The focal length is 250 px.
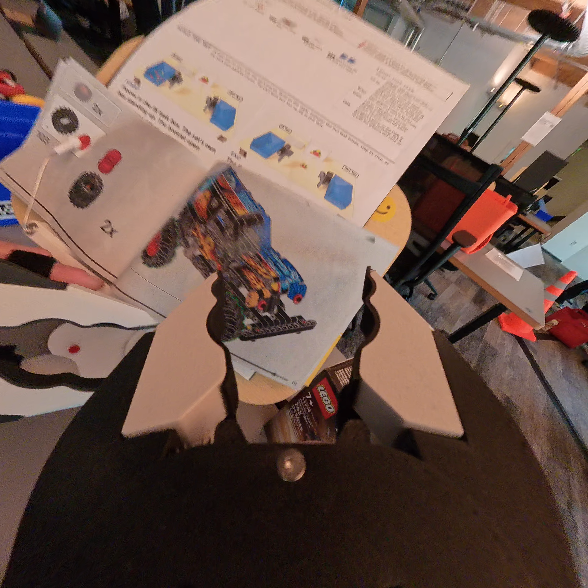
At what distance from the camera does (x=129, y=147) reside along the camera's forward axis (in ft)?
0.71

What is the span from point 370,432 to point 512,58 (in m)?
7.31

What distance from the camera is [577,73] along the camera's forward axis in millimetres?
4195

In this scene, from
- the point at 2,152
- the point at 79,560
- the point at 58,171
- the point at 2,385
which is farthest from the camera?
the point at 2,152

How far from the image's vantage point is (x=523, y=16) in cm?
400.0

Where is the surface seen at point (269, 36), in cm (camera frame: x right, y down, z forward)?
(-2.5, -26.8, 25.7)

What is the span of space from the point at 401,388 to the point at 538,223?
12.717 feet

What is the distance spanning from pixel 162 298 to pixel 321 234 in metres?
0.14

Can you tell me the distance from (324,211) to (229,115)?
0.13 metres

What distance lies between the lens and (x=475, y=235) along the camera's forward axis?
1279mm

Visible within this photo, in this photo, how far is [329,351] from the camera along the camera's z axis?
0.21m

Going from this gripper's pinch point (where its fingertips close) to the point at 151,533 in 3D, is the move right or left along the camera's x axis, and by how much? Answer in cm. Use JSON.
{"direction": "left", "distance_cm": 2.4}

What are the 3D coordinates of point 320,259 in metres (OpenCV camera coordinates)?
(0.022, -0.028, 0.203)

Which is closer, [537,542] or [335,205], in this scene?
[537,542]

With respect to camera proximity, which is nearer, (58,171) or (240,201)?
(240,201)

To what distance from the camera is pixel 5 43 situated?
722mm

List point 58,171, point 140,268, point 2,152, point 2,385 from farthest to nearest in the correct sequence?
point 2,152 > point 58,171 > point 140,268 > point 2,385

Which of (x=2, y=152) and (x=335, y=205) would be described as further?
(x=2, y=152)

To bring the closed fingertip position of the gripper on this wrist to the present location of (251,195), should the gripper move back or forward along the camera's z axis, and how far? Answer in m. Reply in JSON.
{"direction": "forward", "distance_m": 0.055}

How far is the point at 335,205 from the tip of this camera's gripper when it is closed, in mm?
96

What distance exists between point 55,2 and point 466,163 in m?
4.81

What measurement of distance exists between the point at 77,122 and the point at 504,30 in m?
6.77

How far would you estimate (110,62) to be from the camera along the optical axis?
24.5 centimetres

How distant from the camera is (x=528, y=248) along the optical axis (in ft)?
9.29

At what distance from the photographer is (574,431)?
5.956 feet

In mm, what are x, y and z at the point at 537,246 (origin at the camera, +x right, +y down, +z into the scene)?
(2752, -535, 2790)

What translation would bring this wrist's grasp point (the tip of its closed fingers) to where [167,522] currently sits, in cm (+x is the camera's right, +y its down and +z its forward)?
(-2.2, 5.4, -11.1)
